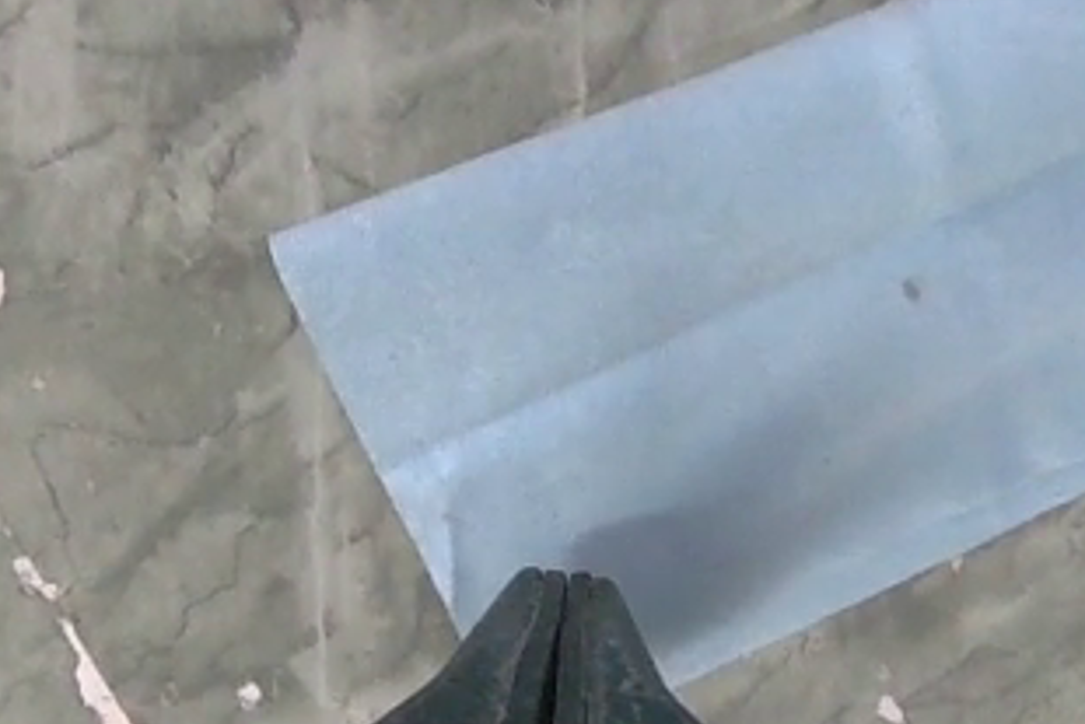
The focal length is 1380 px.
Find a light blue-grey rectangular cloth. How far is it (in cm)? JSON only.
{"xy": [778, 330], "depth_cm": 15.5}
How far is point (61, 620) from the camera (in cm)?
15.3
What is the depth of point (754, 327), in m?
0.155
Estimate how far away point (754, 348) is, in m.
0.155
